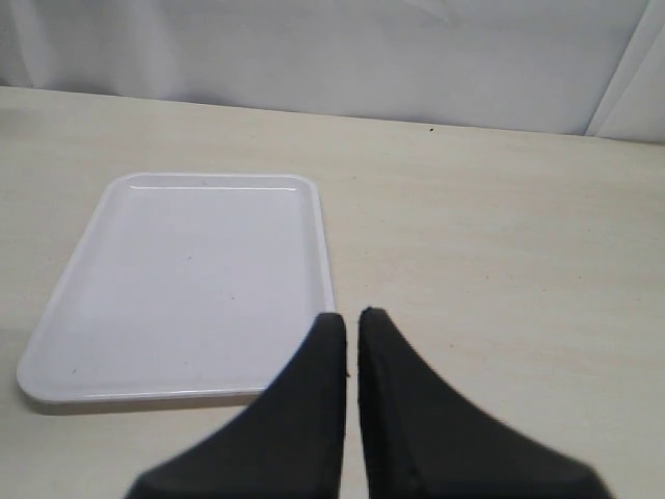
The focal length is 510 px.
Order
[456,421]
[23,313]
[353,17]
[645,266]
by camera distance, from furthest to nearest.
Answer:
[353,17]
[645,266]
[23,313]
[456,421]

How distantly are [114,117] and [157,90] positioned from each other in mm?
79

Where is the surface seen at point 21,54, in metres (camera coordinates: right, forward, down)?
(-0.407, 0.678, -0.228)

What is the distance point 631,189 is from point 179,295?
0.504 meters

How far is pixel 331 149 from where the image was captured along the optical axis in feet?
2.020

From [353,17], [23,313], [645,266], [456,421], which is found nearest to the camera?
[456,421]

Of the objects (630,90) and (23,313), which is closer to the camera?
(23,313)

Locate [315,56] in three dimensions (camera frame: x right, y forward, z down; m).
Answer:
(-0.020, 0.638, -0.213)

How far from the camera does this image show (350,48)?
2.053 ft

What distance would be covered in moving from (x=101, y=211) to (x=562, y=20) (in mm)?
523

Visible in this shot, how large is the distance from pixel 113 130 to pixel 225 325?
1.167 ft

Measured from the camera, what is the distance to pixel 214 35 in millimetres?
632

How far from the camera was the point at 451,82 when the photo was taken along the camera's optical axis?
642mm

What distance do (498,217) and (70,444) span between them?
1.340ft

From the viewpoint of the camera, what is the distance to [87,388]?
31.9cm

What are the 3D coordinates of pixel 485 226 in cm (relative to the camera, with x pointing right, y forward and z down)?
(15.1, 50.2, -0.2)

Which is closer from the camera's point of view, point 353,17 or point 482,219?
point 482,219

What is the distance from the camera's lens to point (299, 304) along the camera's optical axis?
39.4cm

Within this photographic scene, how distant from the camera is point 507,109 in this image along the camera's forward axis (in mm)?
661

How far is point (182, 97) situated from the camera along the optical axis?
69.5 centimetres

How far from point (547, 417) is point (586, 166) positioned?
391mm

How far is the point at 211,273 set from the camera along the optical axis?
16.35 inches
